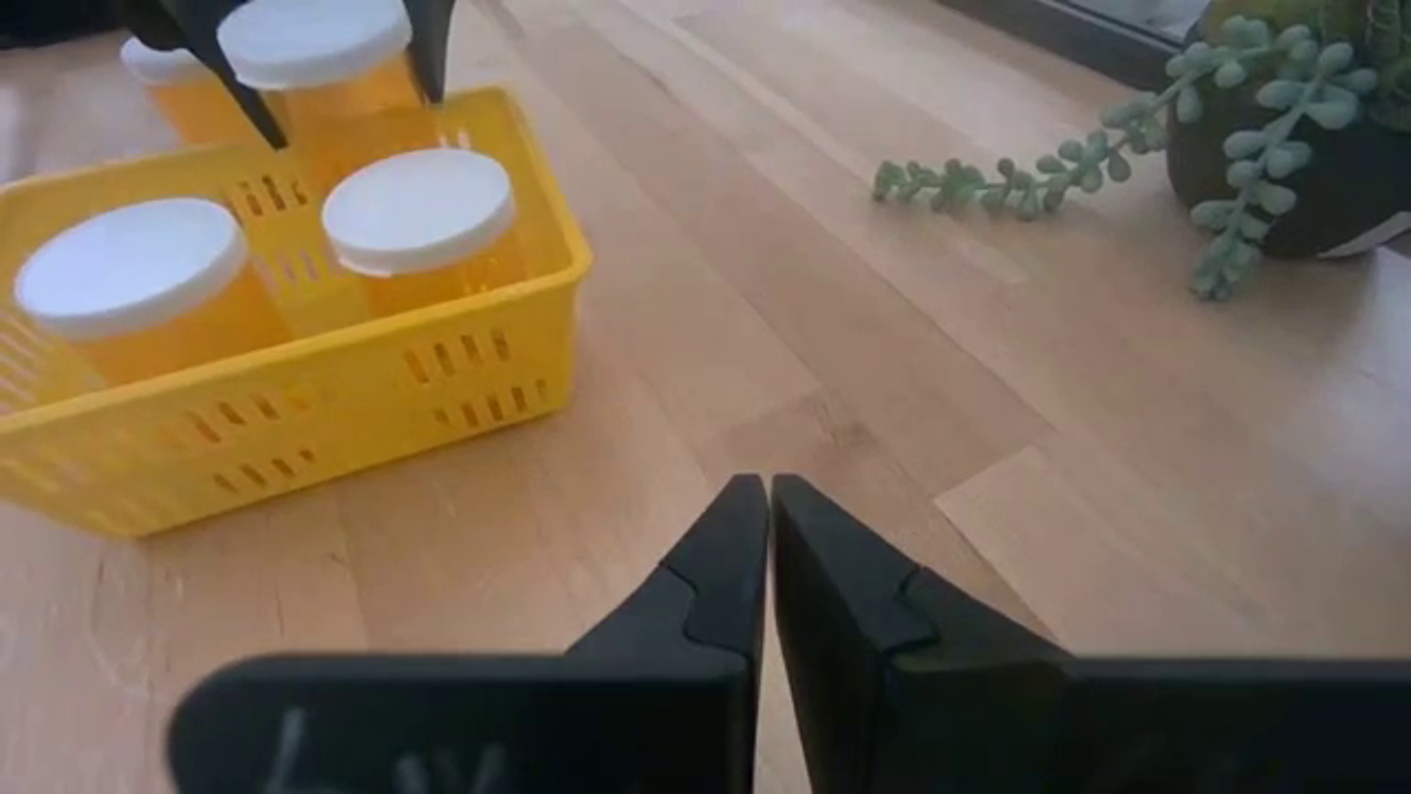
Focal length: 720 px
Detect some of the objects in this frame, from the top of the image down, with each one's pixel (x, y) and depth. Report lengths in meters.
1. green succulent plant: [1301, 76]; 0.211 m
2. dark plant pot: [1356, 179]; 0.215 m
3. yellow plastic basket: [353, 391]; 0.175 m

